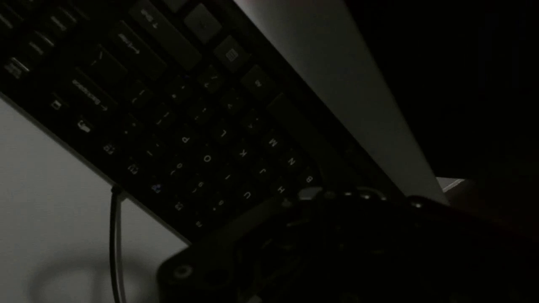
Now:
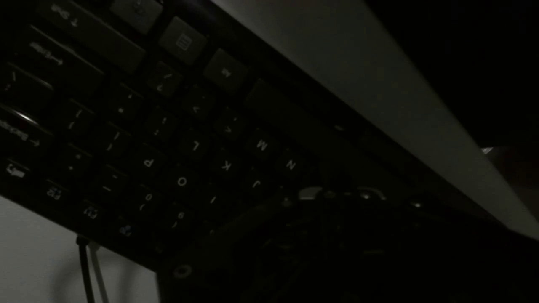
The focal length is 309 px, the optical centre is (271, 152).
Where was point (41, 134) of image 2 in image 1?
[109, 102]
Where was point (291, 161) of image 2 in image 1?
[292, 159]
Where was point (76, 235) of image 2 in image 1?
[112, 183]
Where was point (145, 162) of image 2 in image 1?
[183, 138]
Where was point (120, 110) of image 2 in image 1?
[173, 96]
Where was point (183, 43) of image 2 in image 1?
[231, 55]
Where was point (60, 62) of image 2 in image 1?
[137, 52]
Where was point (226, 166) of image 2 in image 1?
[243, 153]
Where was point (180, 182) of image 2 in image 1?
[205, 159]
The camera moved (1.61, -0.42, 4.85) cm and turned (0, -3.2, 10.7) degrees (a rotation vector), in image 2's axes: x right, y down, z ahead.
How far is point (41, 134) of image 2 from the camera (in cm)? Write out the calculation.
Match in image 1: (109, 102)
Lens distortion: small
Without the rotation = (109, 102) rotated by (0, 3.2, -10.7) degrees = (124, 132)
Shift in x = 124 - 41 = 83 px
Pixels from centre = 124 - 271 = -147 px
Depth = (focal length × move right - pixels from centre × move ahead) / shift = (309 × 1.61 - (-147) × 4.85) / 83 = (497.49 - (-712.95)) / 83 = 1210.44 / 83 = 14.6 cm
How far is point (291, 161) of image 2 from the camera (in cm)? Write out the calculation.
Match in image 1: (292, 159)
Lens distortion: small
Without the rotation = (292, 159) rotated by (0, 3.2, -10.7) degrees = (310, 153)
Shift in x = 310 - 291 = 19 px
Pixels from centre = 310 - 271 = 39 px
Depth = (focal length × move right - pixels from centre × move ahead) / shift = (309 × 1.61 - 39 × 4.85) / 19 = (497.49 - 189.15) / 19 = 308.34 / 19 = 16.2 cm
